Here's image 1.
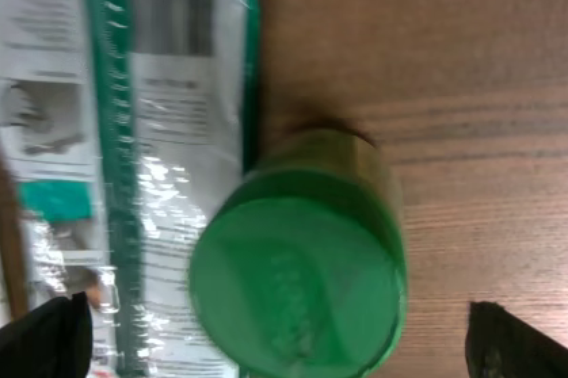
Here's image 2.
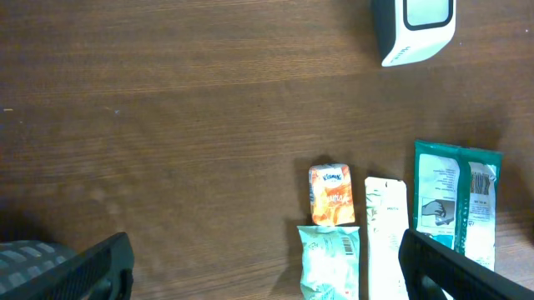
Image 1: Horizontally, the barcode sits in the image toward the left.
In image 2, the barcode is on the right.
